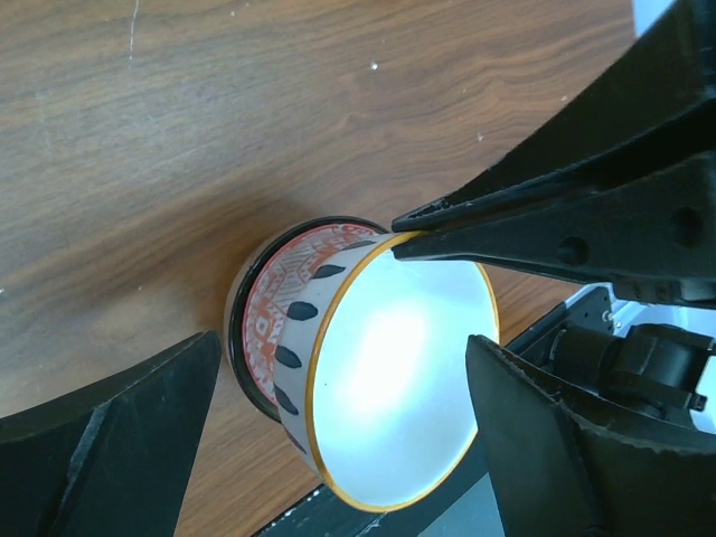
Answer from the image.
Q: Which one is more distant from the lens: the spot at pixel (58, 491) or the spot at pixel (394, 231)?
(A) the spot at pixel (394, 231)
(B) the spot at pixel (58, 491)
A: (A) the spot at pixel (394, 231)
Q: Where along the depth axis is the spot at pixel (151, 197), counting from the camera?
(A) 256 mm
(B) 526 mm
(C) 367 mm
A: (A) 256 mm
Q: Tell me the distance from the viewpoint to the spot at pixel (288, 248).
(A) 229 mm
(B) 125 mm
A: (A) 229 mm
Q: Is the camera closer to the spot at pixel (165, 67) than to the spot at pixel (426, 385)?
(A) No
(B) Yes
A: (A) No
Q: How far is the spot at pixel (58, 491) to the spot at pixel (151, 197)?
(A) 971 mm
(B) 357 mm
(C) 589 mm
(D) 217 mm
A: (D) 217 mm
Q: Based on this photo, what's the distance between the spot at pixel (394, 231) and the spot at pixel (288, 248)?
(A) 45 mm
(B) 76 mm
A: (B) 76 mm
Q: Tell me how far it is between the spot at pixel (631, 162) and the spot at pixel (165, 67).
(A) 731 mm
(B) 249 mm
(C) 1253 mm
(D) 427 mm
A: (B) 249 mm
